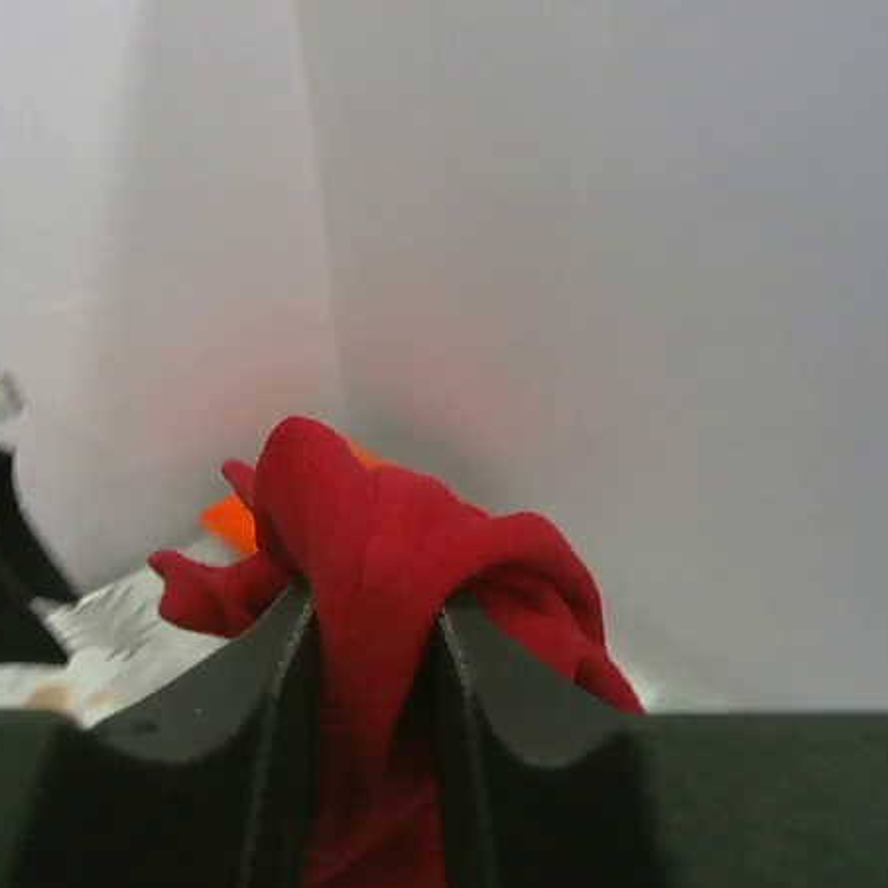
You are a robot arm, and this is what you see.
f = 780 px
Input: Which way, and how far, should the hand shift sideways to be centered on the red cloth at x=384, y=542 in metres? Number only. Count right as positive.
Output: 0.002
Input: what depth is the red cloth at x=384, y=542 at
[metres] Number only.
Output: 0.120
